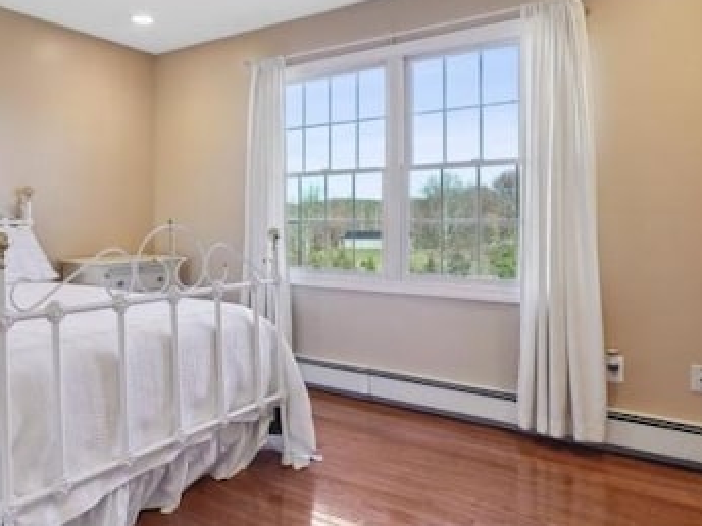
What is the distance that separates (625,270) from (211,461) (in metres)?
2.10

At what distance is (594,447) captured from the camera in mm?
3152

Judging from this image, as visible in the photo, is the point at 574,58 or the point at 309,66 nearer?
the point at 574,58

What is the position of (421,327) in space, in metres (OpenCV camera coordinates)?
(0.38, 0.36, 3.65)

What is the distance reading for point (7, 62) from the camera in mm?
3546

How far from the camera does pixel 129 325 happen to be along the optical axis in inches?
86.7

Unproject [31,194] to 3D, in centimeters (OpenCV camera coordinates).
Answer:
(-211, -45, 373)

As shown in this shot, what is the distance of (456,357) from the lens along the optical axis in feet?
11.7

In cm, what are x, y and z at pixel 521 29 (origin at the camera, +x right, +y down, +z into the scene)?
(85, -121, 324)

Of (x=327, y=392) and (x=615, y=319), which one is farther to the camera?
(x=327, y=392)

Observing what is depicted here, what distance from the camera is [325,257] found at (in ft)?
13.2

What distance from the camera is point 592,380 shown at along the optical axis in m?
3.08

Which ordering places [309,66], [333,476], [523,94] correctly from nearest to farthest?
1. [333,476]
2. [523,94]
3. [309,66]

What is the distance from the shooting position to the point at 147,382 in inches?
85.3

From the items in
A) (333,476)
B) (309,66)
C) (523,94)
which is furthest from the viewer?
(309,66)

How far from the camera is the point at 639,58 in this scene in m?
3.01

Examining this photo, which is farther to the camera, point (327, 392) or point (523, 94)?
point (327, 392)

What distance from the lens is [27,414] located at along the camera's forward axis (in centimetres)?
171

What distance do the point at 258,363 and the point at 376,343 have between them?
125 centimetres

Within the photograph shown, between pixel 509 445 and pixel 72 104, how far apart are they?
3.46m

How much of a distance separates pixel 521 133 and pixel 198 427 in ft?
7.15

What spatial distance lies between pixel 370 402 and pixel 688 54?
2.41m

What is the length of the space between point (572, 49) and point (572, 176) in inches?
24.1
